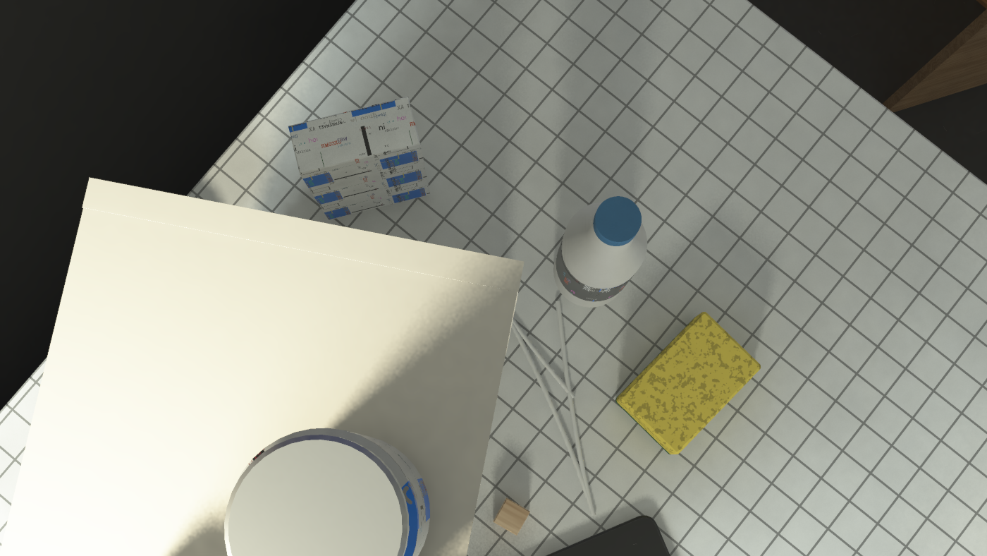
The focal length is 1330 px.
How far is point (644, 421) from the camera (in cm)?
103.3
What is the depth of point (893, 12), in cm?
194.0
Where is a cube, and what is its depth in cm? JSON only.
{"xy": [511, 516], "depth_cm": 103.6}
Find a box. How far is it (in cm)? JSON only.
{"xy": [361, 158], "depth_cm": 91.9}
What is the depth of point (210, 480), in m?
0.670
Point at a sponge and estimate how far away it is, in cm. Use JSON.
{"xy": [688, 383], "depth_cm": 103.7}
